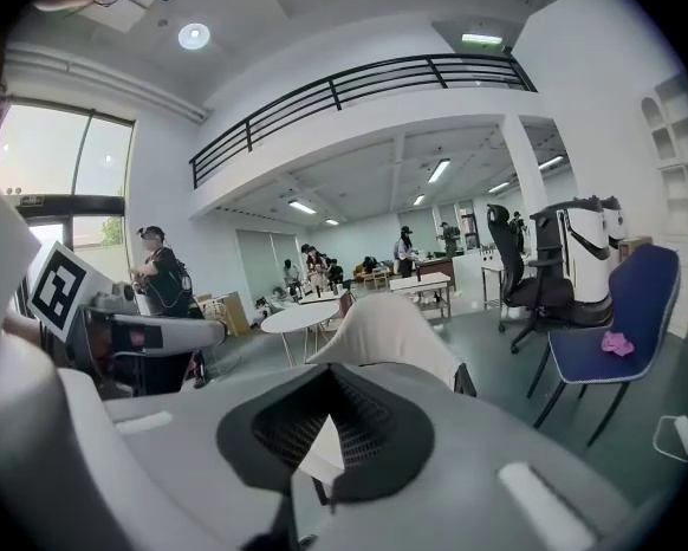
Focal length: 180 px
The spot at 216,257 sits 330cm from the camera.
The spot at 414,315 appears at a camera distance of 58cm.
In camera coordinates, the spot at 501,313 has a depth of 164cm.
The distance of the spot at 348,182 from the spot at 501,313 is about 369cm.
The z-distance from the camera to the spot at 346,296 is 246cm.
In this image, the depth of the spot at 240,254 is roughly 400cm.
Of the spot at 348,182 and the spot at 266,283, the lower depth value goes to the spot at 348,182.
The estimated distance from the spot at 346,296 to the spot at 266,283 is 326cm.
